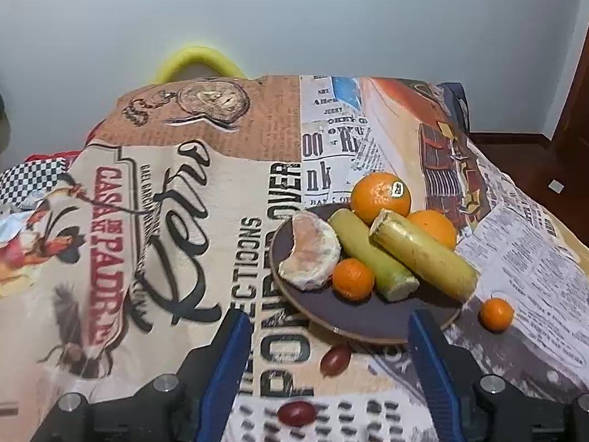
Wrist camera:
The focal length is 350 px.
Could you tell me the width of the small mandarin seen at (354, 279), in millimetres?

Approximately 40 mm

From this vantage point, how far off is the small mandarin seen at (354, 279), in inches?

Approximately 11.5 in

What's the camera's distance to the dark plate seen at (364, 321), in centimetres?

Approximately 28.6 cm

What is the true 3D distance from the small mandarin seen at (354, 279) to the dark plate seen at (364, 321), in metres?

Approximately 0.037 m

